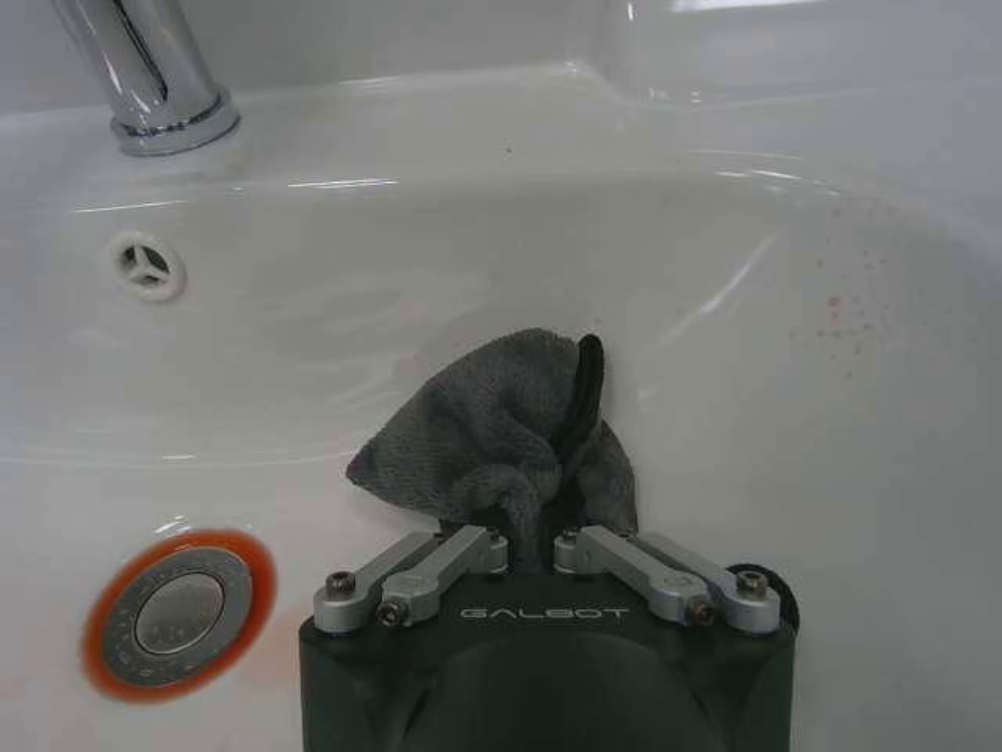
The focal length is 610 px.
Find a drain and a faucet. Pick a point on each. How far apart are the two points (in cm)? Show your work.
Drain: at (177, 613), depth ≈ 24.1 cm
Faucet: at (149, 71), depth ≈ 22.7 cm
Difference across the image ≈ 20.8 cm
Depth difference = 24.1 - 22.7 = 1.4 cm
Total distance = √(difference across the image² + depth difference²) = √(20.8² + 1.4²) = 20.8 cm
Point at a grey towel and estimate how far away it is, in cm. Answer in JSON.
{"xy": [501, 441], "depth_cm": 20.6}
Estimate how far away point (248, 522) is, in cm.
26.1
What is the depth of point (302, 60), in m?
0.259
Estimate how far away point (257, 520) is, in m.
0.261
